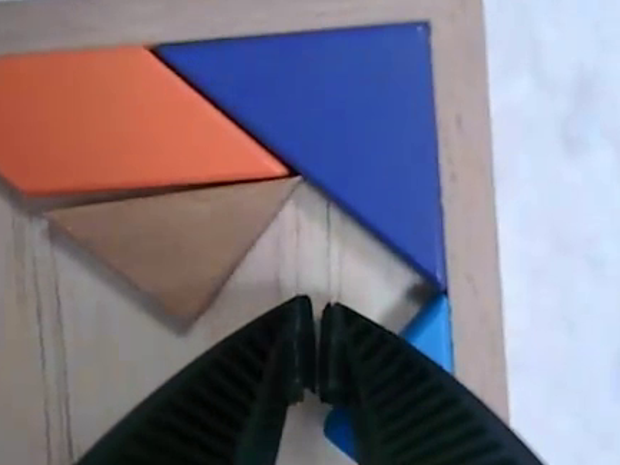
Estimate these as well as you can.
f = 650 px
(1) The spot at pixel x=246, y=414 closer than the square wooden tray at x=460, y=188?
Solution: Yes
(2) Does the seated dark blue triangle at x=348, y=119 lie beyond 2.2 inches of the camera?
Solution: Yes
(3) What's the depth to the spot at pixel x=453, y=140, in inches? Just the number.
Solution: 4.7
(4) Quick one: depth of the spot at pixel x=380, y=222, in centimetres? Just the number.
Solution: 12.4
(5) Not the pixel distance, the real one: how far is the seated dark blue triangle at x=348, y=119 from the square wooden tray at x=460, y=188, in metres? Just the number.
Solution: 0.025
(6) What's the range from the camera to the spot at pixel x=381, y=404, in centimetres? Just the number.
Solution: 10.2
